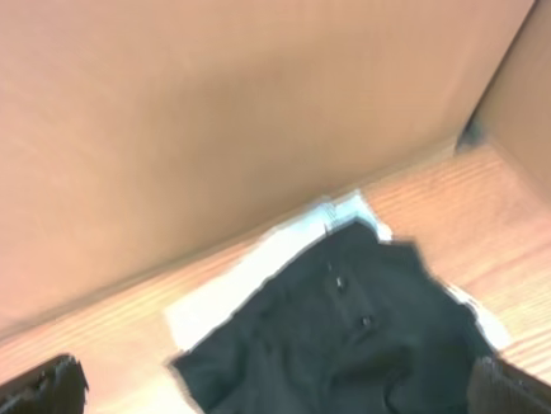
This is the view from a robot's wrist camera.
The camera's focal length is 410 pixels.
### How far forward of the tool tip is the black garment at (x=328, y=375), along the tool axis in centimeters?
approx. 19 cm

### Give the horizontal offset in the image from the fingertips to the black garment at (x=328, y=375). (in centimeters)
right 4 cm

